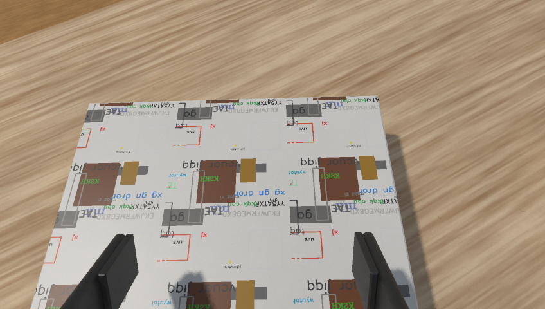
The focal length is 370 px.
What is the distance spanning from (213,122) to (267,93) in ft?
0.197

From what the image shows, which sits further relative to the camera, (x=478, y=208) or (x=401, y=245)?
(x=478, y=208)

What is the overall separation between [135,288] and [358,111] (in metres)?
0.125

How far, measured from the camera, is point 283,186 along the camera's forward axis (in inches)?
6.45

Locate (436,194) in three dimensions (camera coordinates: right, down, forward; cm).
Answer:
(8.5, 2.1, 19.5)

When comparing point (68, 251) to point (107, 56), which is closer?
point (68, 251)

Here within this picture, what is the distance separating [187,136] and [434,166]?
0.131 metres

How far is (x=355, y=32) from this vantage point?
25.5cm

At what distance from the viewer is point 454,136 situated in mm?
212

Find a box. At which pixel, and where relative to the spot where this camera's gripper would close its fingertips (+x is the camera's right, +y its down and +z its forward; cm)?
(230, 203), offset (-0.9, -1.2, 3.6)

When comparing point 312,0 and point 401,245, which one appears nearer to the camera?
point 401,245

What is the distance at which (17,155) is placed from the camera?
214mm

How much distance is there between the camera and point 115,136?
17.9cm

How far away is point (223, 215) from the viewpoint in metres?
0.158

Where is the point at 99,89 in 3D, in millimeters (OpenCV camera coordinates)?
(-109, -41, 237)

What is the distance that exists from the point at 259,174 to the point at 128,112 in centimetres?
7.5

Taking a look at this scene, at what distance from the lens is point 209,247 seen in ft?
0.496

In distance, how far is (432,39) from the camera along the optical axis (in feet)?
0.819
